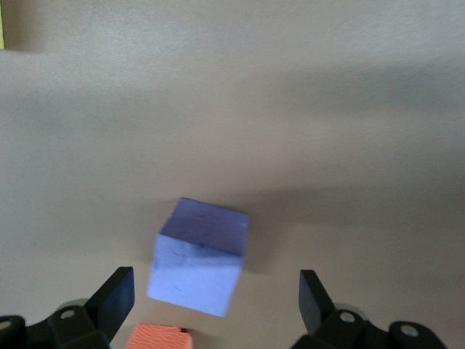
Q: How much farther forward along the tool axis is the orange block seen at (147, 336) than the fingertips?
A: Roughly 117 mm.
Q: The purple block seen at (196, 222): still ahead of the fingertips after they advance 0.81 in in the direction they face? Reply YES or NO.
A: YES
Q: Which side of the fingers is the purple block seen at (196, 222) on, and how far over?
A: For the purple block seen at (196, 222): 19 mm left.
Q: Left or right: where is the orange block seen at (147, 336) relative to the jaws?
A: That's left.
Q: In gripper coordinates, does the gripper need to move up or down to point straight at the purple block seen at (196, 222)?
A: For pointing at the purple block seen at (196, 222), the required vertical shift in the gripper's frame is up.
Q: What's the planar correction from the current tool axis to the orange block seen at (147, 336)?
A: The sideways and vertical offset from the gripper's axis to the orange block seen at (147, 336) is 81 mm left and 114 mm down.
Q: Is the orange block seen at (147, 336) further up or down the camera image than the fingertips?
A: In the camera image, the orange block seen at (147, 336) appears further down.
